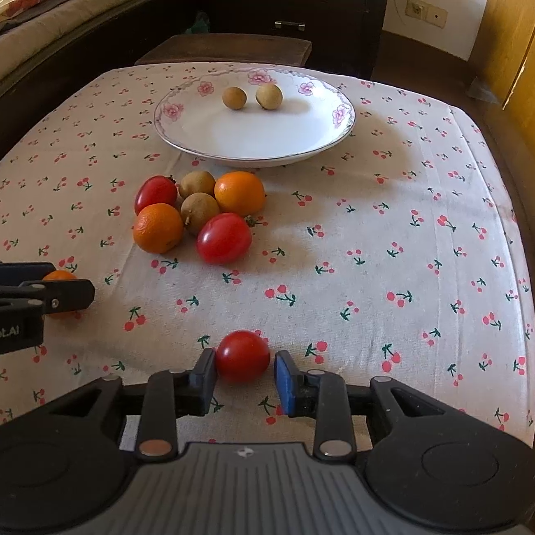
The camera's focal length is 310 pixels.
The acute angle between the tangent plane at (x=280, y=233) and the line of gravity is 90°.
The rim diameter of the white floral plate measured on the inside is 7 inches.
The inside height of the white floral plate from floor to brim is 1 inch.
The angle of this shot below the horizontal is 60°.
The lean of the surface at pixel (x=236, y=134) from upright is 89°.
